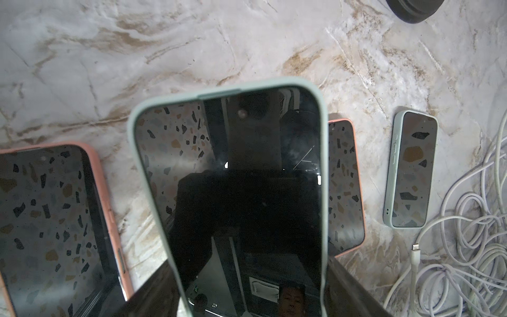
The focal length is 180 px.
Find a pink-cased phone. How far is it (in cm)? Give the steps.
Pixel: (347, 226)
Endpoints: (346, 119), (346, 252)
Size in pixels = 252 - 119 = 133 px
Real size ≈ 14.9 cm
Distance from the camera = focal length * real size / size in pixels = 180 * 14.9 / 133 = 20.2 cm
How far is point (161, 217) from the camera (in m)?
0.076
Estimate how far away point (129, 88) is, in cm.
15.3
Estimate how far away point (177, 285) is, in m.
0.087
